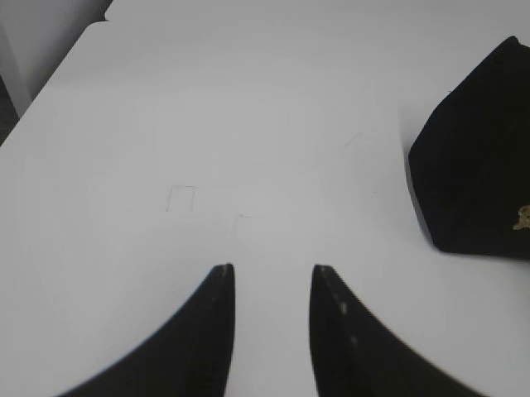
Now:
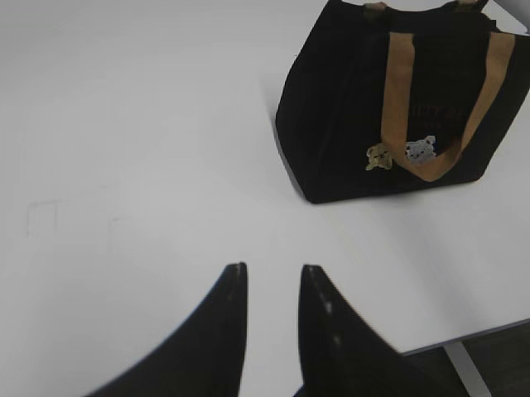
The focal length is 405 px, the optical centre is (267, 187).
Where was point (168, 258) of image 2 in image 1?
[281, 266]
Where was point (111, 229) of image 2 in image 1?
[235, 225]
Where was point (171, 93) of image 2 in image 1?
[314, 108]
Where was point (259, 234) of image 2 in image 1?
[375, 267]
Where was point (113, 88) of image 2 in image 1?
[262, 95]
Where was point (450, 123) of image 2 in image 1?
out of view
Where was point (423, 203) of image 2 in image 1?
out of view
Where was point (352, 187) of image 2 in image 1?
[491, 244]
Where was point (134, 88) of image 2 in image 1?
[281, 98]
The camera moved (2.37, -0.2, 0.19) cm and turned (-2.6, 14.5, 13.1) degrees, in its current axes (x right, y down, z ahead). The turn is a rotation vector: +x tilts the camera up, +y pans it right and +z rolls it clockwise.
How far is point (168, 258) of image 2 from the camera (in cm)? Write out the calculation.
Same point in image 1: (281, 266)
Lens distortion: small
Corrected for the turn = (281, 266) rotated by (2.6, -14.5, -13.1) degrees = (194, 255)
Disparity in x = 194 - 168 = 26 px
Pixels from centre = 194 - 267 = -73 px
Depth = (focal length * move right - pixels from centre * move ahead) / disparity = (405 * 2.37 - (-73) * 0.19) / 26 = (959.85 - (-13.87)) / 26 = 973.72 / 26 = 37.5 cm
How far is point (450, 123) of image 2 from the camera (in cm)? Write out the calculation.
Same point in image 1: out of view, so can't triangulate
Depth by eye ~ 38.1 cm
